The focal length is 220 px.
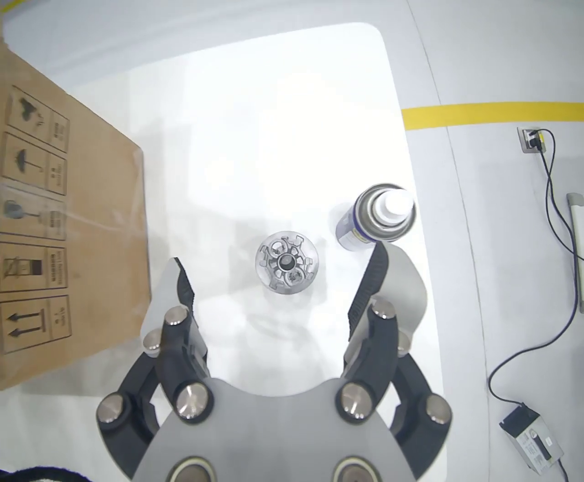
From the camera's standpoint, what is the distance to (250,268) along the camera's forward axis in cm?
26.2

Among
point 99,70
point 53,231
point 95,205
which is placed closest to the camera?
point 53,231

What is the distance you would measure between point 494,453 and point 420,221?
3.624 ft

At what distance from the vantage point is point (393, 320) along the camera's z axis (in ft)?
0.239

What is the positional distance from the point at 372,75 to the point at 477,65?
1.172m

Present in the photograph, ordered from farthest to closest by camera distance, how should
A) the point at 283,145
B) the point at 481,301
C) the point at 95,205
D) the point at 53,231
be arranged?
the point at 481,301 > the point at 283,145 > the point at 95,205 > the point at 53,231

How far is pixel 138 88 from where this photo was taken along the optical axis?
28.8 cm

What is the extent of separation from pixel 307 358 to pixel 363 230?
0.166 meters

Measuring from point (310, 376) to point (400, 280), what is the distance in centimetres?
21.6

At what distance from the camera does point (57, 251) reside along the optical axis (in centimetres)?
16.4

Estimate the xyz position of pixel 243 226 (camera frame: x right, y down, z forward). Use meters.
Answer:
(-0.055, -0.018, 0.265)

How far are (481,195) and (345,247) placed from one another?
0.935 meters

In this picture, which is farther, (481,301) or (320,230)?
(481,301)

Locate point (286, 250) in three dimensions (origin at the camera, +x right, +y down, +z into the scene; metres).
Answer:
(-0.002, 0.008, 0.204)

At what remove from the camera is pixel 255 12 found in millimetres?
1014

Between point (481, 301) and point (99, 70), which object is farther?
point (99, 70)

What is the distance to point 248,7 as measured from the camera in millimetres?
1020

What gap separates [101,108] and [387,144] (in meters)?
0.394

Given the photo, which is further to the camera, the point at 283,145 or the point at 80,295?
the point at 283,145

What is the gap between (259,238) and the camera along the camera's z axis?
26.3 centimetres

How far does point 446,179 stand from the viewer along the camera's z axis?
852mm

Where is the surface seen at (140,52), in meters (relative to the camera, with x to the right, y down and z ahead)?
(-0.767, -0.986, 1.033)

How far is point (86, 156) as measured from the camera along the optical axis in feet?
0.641
